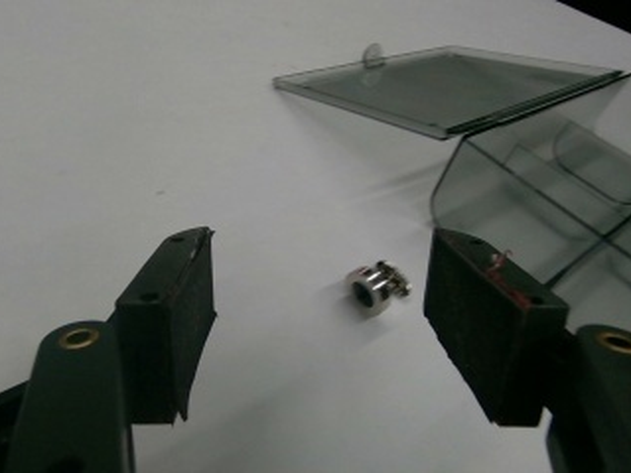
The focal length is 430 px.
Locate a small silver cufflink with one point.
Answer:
(375, 286)

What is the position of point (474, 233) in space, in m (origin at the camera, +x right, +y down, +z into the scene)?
(0.074, -0.001, 0.206)

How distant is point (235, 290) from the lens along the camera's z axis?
153 mm

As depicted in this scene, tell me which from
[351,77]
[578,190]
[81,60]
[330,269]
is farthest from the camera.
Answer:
[351,77]

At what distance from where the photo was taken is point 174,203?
17.5cm

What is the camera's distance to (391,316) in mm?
163

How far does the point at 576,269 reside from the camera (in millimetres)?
206

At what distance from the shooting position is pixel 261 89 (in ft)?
0.83

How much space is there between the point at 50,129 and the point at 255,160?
0.314 feet

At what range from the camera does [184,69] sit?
0.25 metres

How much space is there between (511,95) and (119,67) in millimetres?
212

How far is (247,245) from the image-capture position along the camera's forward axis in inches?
6.66

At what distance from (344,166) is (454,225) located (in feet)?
0.20

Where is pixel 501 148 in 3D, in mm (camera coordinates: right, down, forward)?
(92, -44, 221)

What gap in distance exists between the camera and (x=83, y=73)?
0.22 metres

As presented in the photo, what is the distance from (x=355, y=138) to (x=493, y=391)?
0.18m

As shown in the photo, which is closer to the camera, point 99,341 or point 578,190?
point 99,341

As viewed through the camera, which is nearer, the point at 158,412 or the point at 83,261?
the point at 158,412
